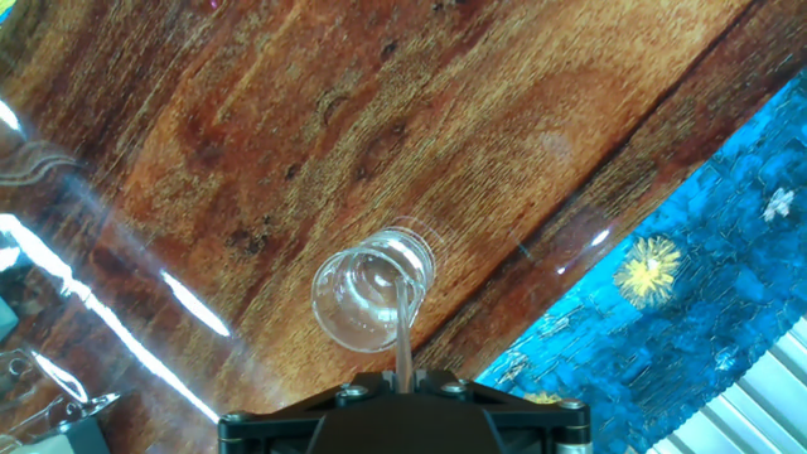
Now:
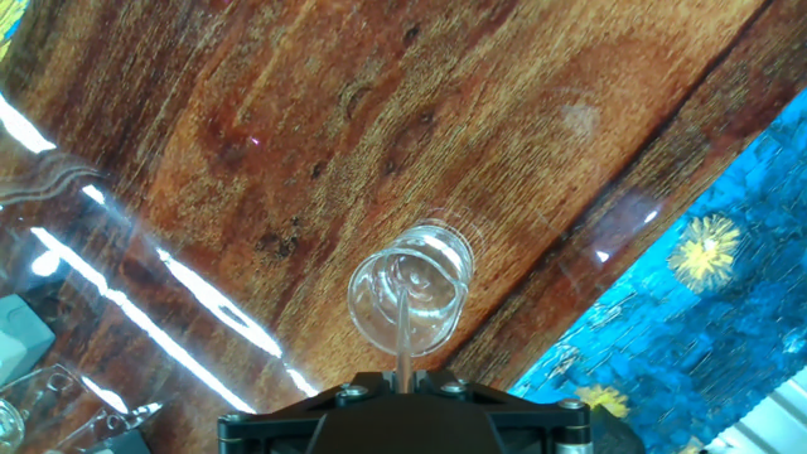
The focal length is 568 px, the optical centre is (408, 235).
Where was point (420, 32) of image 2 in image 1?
[397, 48]
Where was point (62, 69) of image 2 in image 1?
[49, 59]
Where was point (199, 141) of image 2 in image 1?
[179, 137]
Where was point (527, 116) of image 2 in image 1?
[492, 134]
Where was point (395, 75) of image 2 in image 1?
[371, 86]
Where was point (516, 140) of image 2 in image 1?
[480, 156]
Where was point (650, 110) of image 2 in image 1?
[604, 135]
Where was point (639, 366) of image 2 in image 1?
[583, 376]
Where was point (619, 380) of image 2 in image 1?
[564, 388]
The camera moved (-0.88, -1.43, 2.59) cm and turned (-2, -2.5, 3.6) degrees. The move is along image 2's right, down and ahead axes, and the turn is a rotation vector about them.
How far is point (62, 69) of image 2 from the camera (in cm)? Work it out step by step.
Match in image 1: (49, 59)
Lens distortion: small
Corrected for the turn = (49, 59) rotated by (2, 2.5, -3.6) degrees = (69, 64)
Parallax in x = 69 - 62 = 7 px, too small to triangulate
Depth by eye: about 58.0 cm
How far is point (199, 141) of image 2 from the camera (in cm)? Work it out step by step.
Match in image 1: (179, 137)
Lens distortion: small
Corrected for the turn = (179, 137) rotated by (2, 2.5, -3.6) degrees = (200, 132)
Parallax in y = 132 - 141 = -9 px, too small to triangulate
Depth by eye: about 56.2 cm
